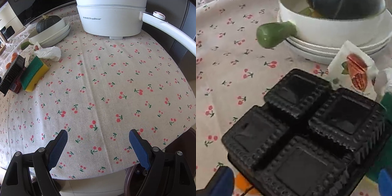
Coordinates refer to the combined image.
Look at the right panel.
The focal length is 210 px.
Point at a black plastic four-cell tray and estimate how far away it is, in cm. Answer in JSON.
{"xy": [308, 145], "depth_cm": 14.7}
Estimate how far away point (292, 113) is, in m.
0.16
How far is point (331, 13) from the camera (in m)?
0.25
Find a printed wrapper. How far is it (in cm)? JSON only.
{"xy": [354, 67], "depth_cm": 23.1}
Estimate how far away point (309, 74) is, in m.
0.18
